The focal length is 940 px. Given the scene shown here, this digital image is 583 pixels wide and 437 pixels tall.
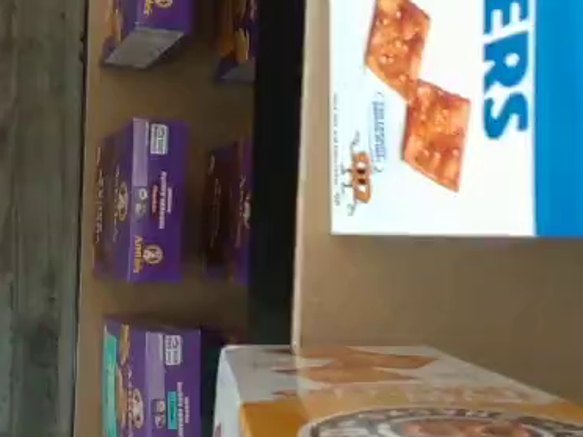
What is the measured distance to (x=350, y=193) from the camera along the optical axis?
340 millimetres

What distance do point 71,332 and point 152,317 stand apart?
0.355ft

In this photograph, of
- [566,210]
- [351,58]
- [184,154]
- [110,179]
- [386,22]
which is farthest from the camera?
[110,179]

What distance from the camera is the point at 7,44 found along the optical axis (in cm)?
102.6

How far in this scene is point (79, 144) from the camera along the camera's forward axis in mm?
1046

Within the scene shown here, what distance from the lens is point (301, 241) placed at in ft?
1.17

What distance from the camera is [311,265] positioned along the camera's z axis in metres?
0.36

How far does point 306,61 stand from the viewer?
0.36m

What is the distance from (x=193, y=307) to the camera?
39.76 inches

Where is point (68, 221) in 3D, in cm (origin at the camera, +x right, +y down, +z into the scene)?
(-24.7, 0.3, 104.1)

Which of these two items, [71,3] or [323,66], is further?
[71,3]

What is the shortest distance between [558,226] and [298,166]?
6.25 inches

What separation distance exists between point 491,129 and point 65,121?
85.1cm

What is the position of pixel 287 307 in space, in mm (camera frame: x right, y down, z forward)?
(-2, 35, 371)

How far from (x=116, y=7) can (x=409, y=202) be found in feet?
2.16

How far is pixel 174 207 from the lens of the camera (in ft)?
2.62

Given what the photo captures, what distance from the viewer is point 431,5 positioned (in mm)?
281

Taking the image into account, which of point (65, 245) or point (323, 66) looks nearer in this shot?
point (323, 66)

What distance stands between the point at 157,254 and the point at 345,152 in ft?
1.55

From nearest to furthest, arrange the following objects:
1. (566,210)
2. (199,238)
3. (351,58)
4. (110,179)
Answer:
(566,210), (351,58), (110,179), (199,238)

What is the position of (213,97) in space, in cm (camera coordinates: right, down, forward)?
(-8.4, -13.0, 102.5)

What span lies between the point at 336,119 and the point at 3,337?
0.76 m

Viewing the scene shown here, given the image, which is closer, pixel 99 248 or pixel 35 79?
pixel 99 248
